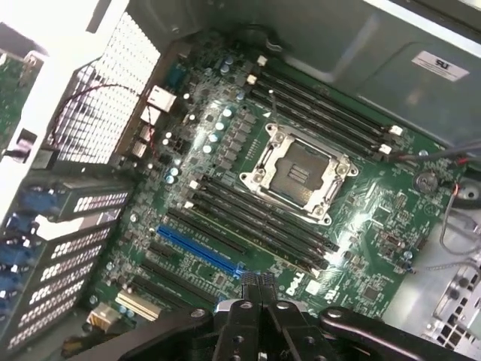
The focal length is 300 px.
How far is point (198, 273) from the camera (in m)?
0.310
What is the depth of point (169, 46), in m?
0.271
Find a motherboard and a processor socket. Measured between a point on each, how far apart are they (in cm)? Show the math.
Motherboard: at (264, 172), depth ≈ 29.9 cm
Processor socket: at (297, 174), depth ≈ 29.8 cm
Gap across the image ≈ 3.3 cm
Depth gap = 29.9 - 29.8 = 0.1 cm
Distance = √(gap across the image² + depth gap²) = √(3.3² + 0.1²) = 3.3 cm
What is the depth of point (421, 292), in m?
0.311
